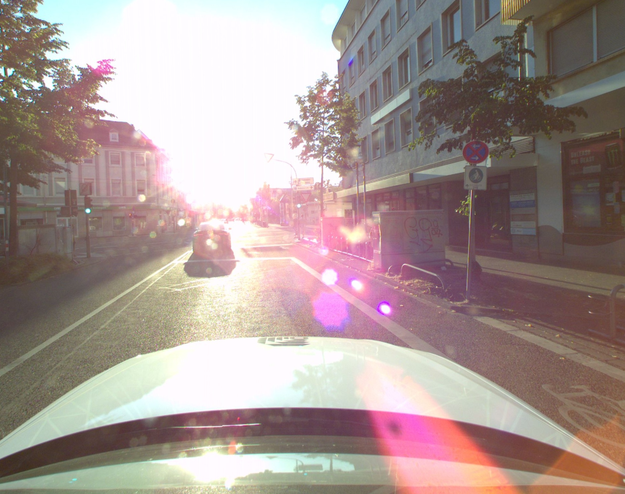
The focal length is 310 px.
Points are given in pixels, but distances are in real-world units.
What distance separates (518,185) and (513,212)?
862 mm

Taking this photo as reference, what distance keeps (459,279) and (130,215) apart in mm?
38093

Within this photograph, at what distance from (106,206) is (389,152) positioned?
3390 centimetres

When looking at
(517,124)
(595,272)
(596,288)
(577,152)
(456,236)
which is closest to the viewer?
(517,124)

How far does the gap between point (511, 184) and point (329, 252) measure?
265 inches

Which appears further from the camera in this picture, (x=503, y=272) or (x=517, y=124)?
(x=503, y=272)

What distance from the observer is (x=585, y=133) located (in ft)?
28.5

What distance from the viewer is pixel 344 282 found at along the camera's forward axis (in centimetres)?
785

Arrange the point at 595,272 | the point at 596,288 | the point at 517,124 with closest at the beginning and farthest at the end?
the point at 517,124
the point at 596,288
the point at 595,272

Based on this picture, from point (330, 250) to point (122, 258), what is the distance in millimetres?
9423

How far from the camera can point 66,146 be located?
876 cm

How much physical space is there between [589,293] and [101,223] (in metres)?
42.4

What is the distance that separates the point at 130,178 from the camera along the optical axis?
36888 mm

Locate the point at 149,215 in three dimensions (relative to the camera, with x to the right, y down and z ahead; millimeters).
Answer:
(-21426, -3989, 38622)

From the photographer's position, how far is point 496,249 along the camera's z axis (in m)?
11.9

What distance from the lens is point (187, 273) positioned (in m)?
8.87

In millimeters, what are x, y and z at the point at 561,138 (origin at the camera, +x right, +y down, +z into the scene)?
(6796, -3005, 9260)

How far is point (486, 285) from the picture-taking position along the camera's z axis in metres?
6.86

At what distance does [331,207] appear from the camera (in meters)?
57.6

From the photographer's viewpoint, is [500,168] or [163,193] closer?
[500,168]

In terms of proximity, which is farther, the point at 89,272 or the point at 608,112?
the point at 89,272

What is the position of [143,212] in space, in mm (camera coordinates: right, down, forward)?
(-21904, -4322, 37769)

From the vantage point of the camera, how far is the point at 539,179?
996cm
